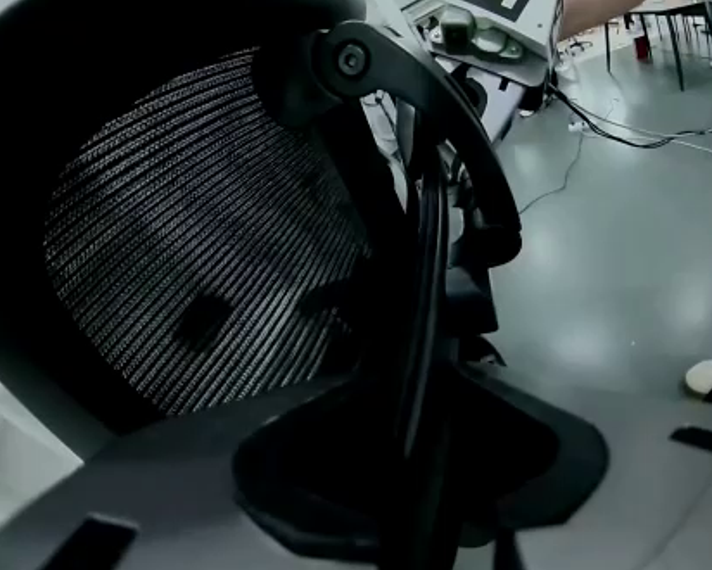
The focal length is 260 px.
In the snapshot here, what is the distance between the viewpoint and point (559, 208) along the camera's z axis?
120.0cm

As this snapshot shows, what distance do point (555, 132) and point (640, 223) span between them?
1.329 meters

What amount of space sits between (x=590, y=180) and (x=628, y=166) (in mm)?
274

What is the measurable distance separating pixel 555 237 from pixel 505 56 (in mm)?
1380

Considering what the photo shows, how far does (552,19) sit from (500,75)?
0.200 ft

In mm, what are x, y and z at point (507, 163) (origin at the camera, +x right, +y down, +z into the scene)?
(1260, -999, 1778)

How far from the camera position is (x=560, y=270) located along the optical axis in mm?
1021

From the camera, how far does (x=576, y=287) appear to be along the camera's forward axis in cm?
92.4

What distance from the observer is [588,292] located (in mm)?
872

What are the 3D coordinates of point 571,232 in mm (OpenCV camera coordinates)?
(1130, -235, 1070)

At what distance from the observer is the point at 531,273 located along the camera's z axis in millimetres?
1136

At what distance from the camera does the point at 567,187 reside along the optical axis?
1.218m

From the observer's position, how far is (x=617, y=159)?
1.009m

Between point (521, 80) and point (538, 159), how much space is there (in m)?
2.045

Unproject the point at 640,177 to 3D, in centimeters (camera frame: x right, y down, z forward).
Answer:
(160.7, -53.7, 85.6)

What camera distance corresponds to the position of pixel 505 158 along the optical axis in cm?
183.9

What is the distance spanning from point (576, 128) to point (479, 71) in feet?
7.728

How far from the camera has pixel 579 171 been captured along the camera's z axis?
119.4 centimetres
